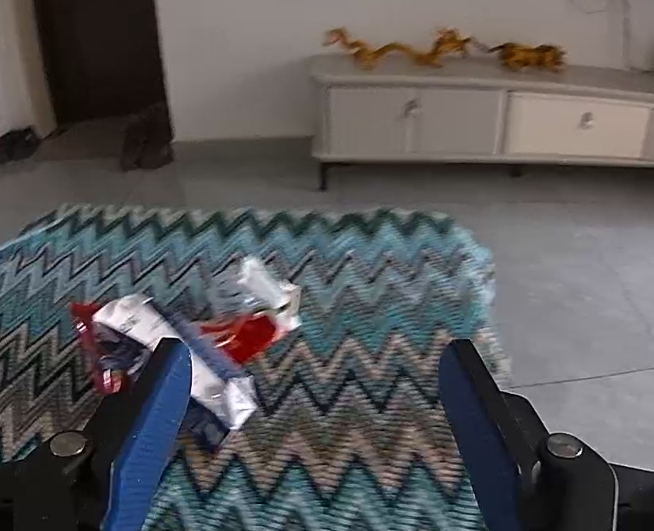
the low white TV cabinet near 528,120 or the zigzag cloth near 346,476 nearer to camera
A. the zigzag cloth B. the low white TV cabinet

A

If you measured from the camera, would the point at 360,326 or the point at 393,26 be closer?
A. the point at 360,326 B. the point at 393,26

A

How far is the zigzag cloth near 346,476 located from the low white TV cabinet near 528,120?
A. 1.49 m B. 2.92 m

A

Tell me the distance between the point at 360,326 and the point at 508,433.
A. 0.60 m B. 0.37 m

B

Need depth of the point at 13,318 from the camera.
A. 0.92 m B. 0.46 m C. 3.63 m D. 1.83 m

B

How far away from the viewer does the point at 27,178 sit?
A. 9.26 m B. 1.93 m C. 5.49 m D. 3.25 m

B

